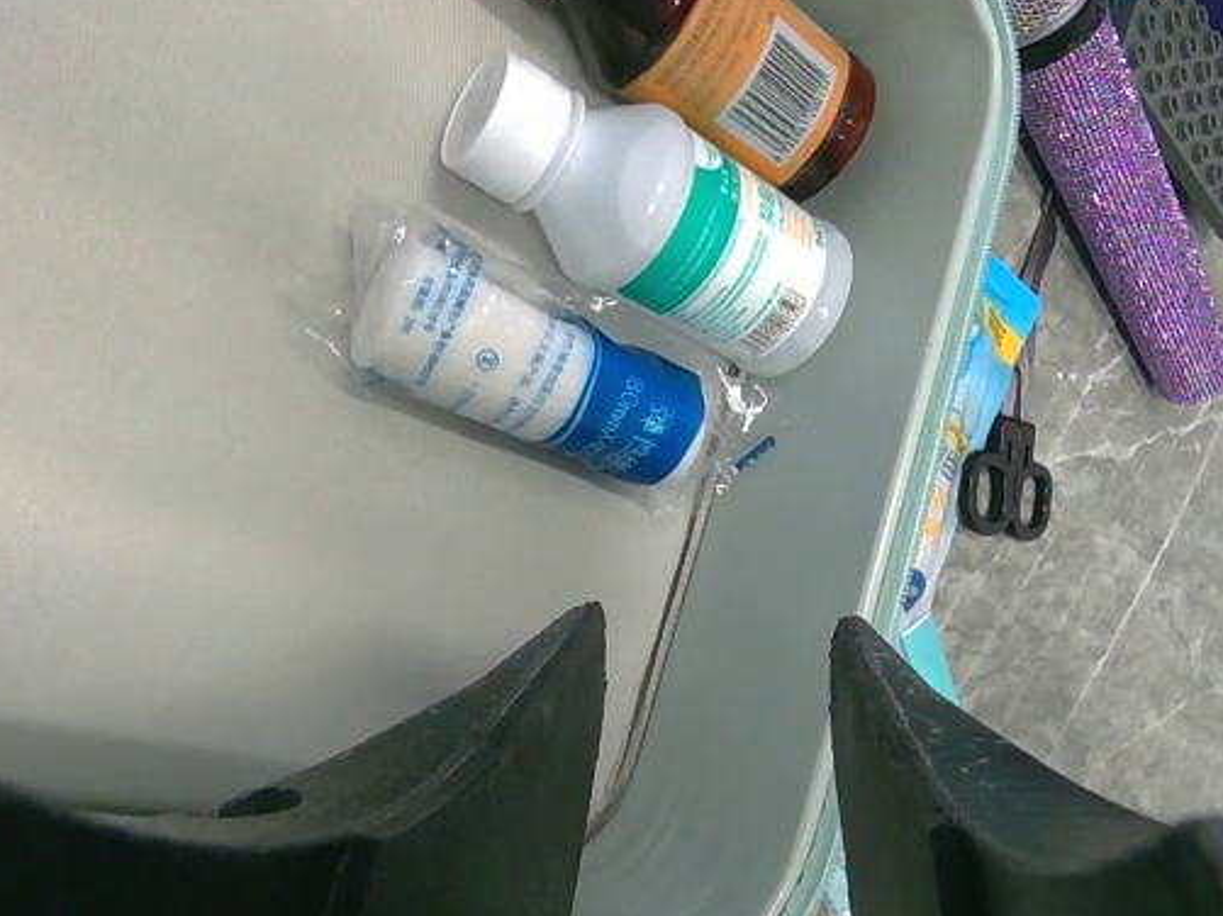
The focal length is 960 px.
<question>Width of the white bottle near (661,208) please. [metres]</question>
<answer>Just about 0.043 metres.</answer>
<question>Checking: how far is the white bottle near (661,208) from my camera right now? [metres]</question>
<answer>0.213 metres from the camera.</answer>
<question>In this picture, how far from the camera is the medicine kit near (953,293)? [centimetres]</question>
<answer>The medicine kit near (953,293) sits about 23.3 centimetres away.</answer>
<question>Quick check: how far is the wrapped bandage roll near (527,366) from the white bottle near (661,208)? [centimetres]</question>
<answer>About 4.7 centimetres.</answer>
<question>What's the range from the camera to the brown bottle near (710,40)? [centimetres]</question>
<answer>Close to 22.0 centimetres.</answer>
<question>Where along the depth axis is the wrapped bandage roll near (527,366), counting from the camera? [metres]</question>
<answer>0.209 metres.</answer>
